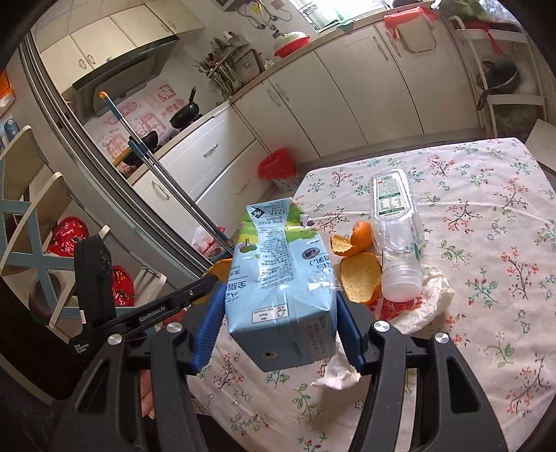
### Give me the range from the camera to the red bin at column 278, row 167. In metres, please. Number only.
1.368

### What is the distance between the camera and the crumpled white bag at column 427, row 299? In metres, please. Number only.
0.145

### I'd like the distance from the camera to the light-blue drink carton at column 278, row 278. In metres, please. Number only.
0.105

### Estimate the camera's range to pixel column 328, row 69. In metres, please. Number only.
0.880

### How far away from the viewer does pixel column 382, row 105 sit? In metres, please. Number only.
0.912

### For this image, determine the depth of pixel column 145, row 351. In metres, please. Number only.
0.062

### Where along the depth axis is pixel column 373, row 154, counting from the camera? In metres, please. Number only.
1.180

